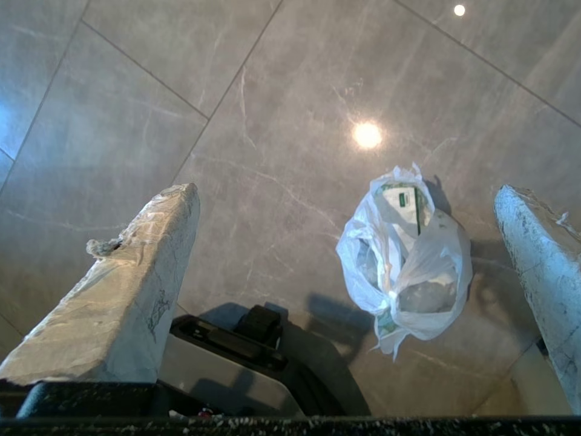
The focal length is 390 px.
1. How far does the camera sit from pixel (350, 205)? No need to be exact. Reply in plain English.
Depth: 83 cm.
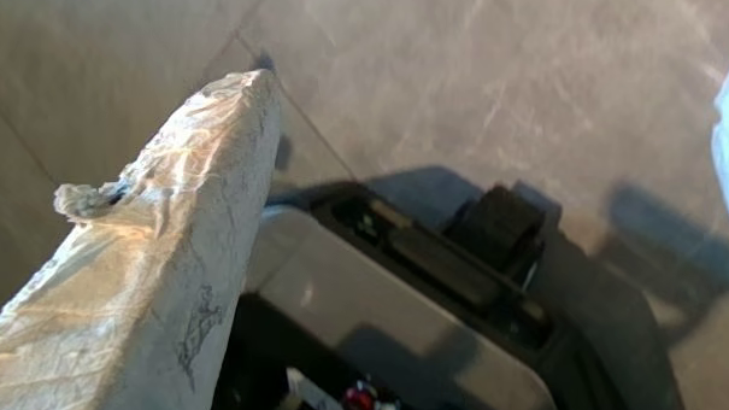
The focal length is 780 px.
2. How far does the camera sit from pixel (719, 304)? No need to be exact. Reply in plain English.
Depth: 73 cm.
